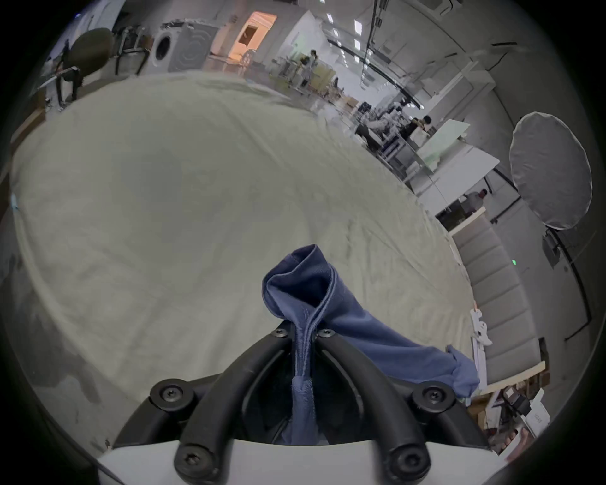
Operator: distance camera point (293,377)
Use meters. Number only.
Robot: 0.075
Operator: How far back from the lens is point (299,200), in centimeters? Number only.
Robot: 29.2
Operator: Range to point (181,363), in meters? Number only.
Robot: 0.104
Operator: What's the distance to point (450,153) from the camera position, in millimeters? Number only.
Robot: 2690
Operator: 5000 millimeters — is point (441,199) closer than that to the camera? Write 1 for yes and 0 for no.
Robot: 1
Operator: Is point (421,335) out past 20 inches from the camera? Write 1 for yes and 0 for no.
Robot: 0
